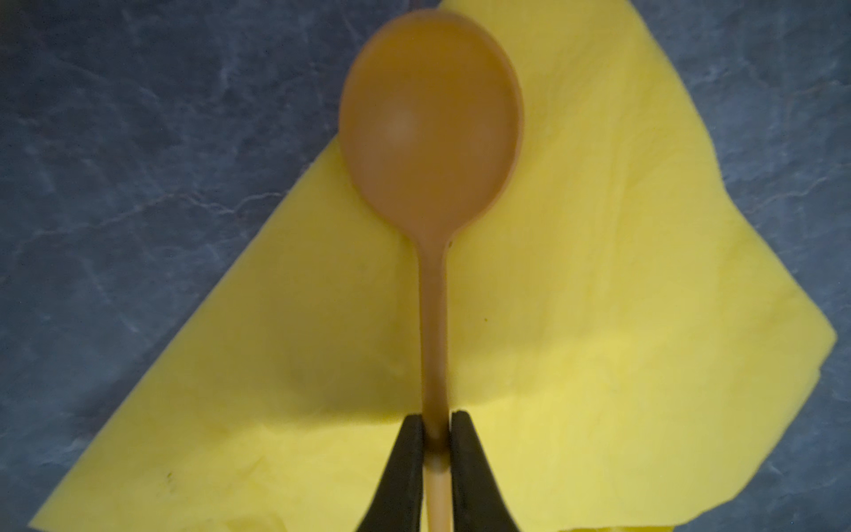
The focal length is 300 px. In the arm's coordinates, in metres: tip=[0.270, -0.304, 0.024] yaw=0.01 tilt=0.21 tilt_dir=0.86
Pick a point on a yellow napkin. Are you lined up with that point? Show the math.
Yellow napkin: pixel (639, 338)
Where the gripper would land: (424, 411)
Offset right in the image ≈ 0.076 m
Offset up in the image ≈ 0.021 m
Image right, in the arm's axes = (cos(yaw), sin(yaw)) = (cos(0.01), sin(0.01)) = (1.000, 0.010)
Image up, in the arm's axes = (-sin(yaw), cos(yaw)) = (-0.010, 1.000)
Move = offset right × image right + offset up × image up = 0.076 × (1.000, 0.010) + 0.021 × (-0.010, 1.000) = (0.076, 0.022) m
Target = tip + move = (0.270, -0.304) + (0.076, 0.022) = (0.346, -0.282) m
Length of the move = √(0.076² + 0.022²) = 0.079 m
Lined up (within 0.02 m)? 0.079 ≥ 0.02, so no
